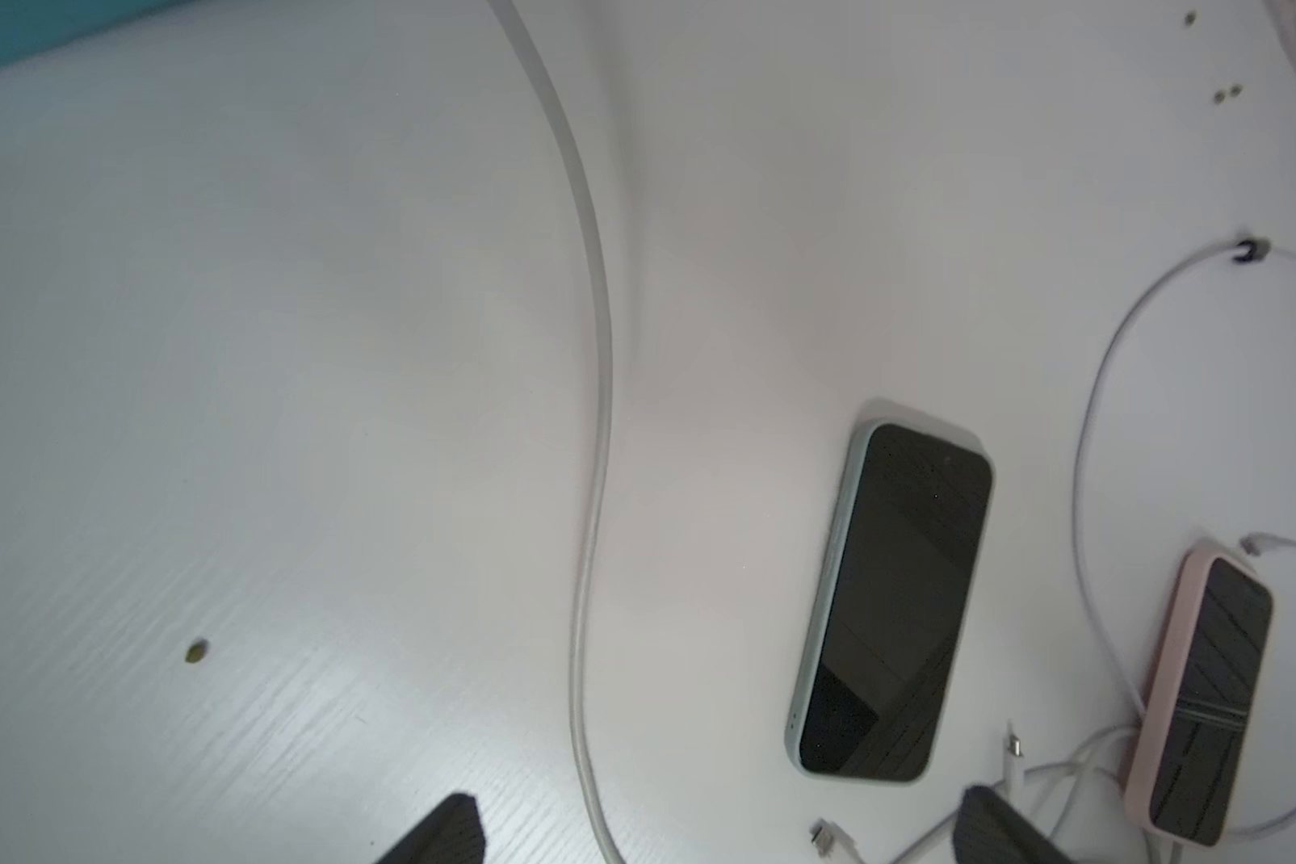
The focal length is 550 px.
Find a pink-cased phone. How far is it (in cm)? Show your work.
Pixel: (1203, 695)
Edges: (1166, 836), (1236, 558)
Apparent size = sqrt((1236 - 1166)**2 + (836 - 558)**2) = 287 px
Physical size ~ 15.4 cm
Distance from the camera = focal length * physical size / apparent size = 550 * 15.4 / 287 = 29.5 cm
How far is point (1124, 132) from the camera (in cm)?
29.0
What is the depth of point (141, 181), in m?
0.164
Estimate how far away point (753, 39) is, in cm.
22.3
